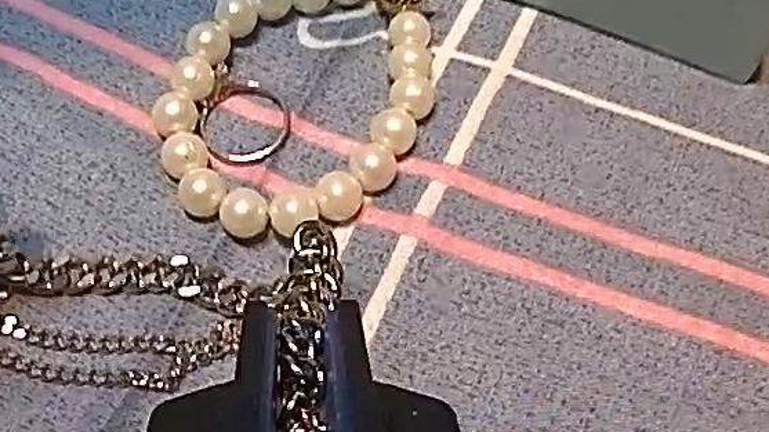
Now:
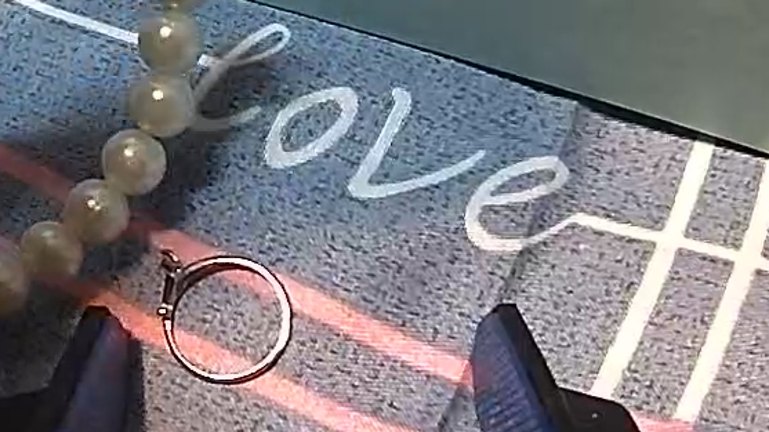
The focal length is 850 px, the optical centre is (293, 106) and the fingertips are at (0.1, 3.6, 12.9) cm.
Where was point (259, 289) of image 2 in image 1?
[151, 64]
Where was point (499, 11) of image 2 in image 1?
out of view
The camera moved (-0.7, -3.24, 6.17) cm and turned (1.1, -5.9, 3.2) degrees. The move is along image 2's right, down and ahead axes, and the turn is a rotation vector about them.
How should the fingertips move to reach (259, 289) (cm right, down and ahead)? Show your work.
In image 1: (151, 64)
Lens distortion: small
With the camera's turn undone = (151, 64) rotated by (-1.1, 5.9, -3.2) degrees = (238, 86)
Parallax in y = 86 - 289 = -203 px
Pixels from centre = 86 - 106 = -20 px
Depth = (focal length * move down - pixels from centre * move ahead) / parallax = (850 * (-3.24) - (-20) * 6.17) / (-203) = (-2754 - (-123.4)) / (-203) = -2630.6 / (-203) = 13.0 cm
Right of the camera = (x - centre x) * depth / focal length = (259 - 293) * 13.0 / 850 = -0.5 cm
Down from the camera = (y - centre y) * depth / focal length = (289 - 106) * 13.0 / 850 = 2.8 cm
From the fingertips = (right, down, depth) - fingertips = (-0.5, 2.8, 13.0) - (0.1, 3.6, 12.9) = (-0.6, -0.8, 0.1) cm
Between the fingers? yes
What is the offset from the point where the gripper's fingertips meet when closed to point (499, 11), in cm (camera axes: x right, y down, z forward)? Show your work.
In image 1: out of view, so can't triangulate
Depth ≈ 13.2 cm
Right of the camera = (x - centre x) * depth / focal length = (499 - 293) * 13.2 / 850 = 3.2 cm
Down from the camera = (y - centre y) * depth / focal length = (11 - 106) * 13.2 / 850 = -1.5 cm
From the fingertips = (right, down, depth) - fingertips = (3.2, -1.5, 13.2) - (0.1, 3.6, 12.9) = (3.1, -5.1, 0.3) cm
Between the fingers? no
